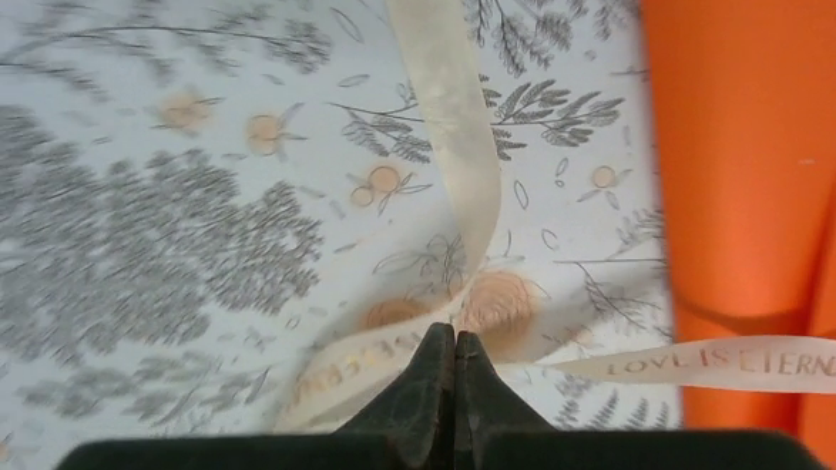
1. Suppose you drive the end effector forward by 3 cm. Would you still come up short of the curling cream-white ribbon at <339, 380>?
Yes.
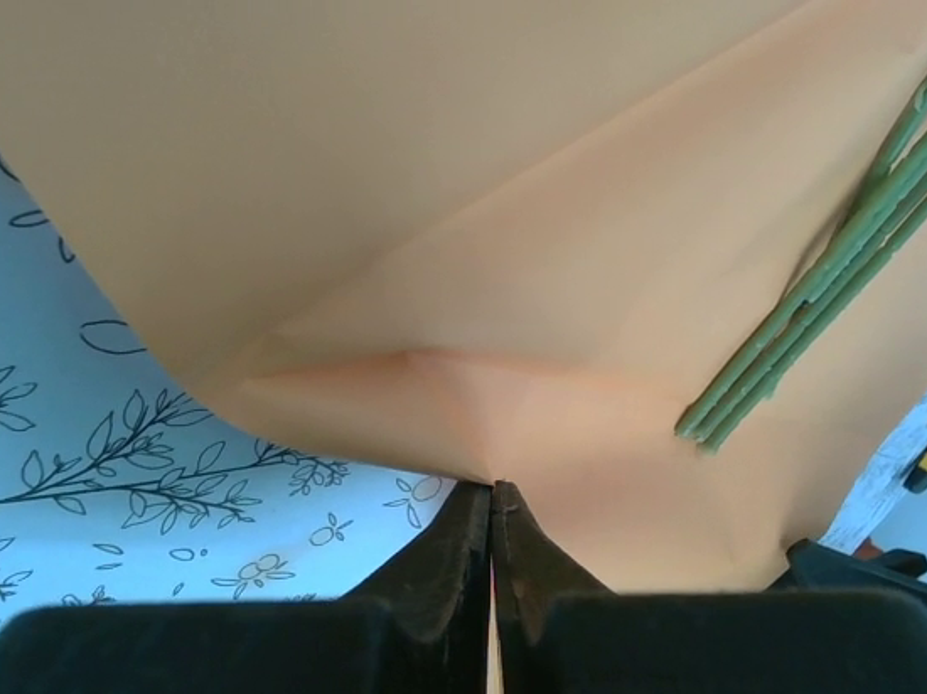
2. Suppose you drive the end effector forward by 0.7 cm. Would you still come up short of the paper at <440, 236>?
Yes.
